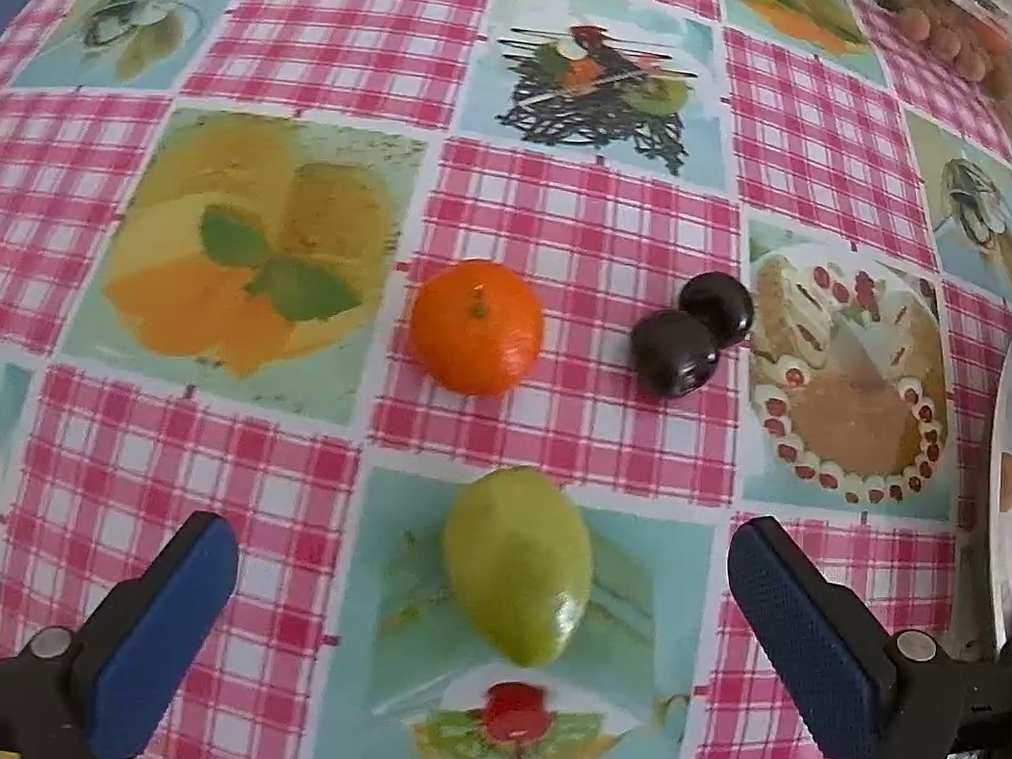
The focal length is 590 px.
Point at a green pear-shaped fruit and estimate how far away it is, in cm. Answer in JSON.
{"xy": [519, 566], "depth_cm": 13.6}
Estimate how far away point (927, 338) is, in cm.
21.2
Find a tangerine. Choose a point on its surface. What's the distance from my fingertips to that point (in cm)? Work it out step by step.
Where the fingertips would meet: pixel (477, 497), depth ≈ 13.1 cm
Tangerine: pixel (476, 326), depth ≈ 15.9 cm
Ahead = object depth − fingertip depth = 15.9 − 13.1 = 2.8 cm
Right of the fingertips ≈ 0.0 cm
Down from the fingertips ≈ -3.9 cm
Distance = √(ahead² + right² + down²) = √(2.8² + 0.0² + (-3.9)²) = 4.8 cm
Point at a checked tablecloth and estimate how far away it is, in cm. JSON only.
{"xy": [315, 32], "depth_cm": 23.7}
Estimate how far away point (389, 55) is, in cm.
23.4
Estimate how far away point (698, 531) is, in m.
0.18
